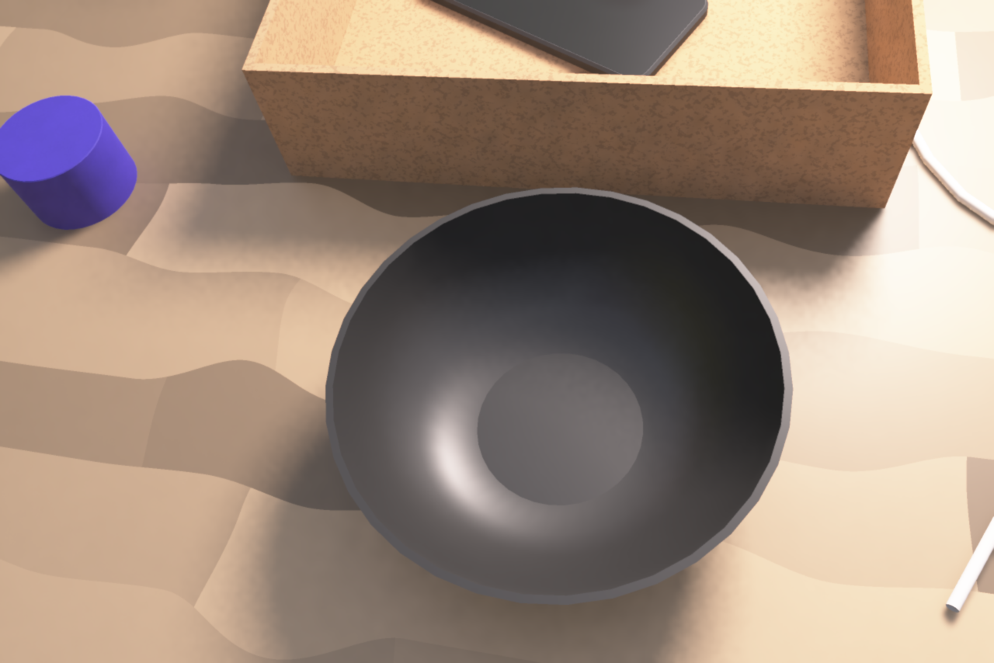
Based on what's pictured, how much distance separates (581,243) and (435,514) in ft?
0.440

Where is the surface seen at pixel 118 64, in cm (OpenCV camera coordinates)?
(-22.7, -16.1, 54.3)

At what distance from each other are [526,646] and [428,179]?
0.778 feet

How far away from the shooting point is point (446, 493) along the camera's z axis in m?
0.370

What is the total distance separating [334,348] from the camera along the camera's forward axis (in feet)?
1.176

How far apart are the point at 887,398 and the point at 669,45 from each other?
221 millimetres

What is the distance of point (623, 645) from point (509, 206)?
0.605 feet

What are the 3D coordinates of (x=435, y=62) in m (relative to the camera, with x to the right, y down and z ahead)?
(-0.035, -0.152, 0.509)

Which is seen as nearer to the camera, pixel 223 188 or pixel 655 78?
pixel 655 78

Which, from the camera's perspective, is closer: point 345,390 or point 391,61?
point 345,390

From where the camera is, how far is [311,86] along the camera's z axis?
420mm

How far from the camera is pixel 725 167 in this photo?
1.388 ft

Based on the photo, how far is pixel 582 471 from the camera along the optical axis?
1.233ft

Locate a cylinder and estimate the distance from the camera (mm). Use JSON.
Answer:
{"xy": [66, 162], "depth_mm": 450}

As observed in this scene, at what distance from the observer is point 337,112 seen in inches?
17.04

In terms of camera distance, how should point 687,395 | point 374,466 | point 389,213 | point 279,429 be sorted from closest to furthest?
point 374,466, point 687,395, point 279,429, point 389,213

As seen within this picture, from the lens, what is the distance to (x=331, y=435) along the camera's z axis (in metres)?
0.339

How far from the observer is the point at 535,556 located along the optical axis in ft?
1.148
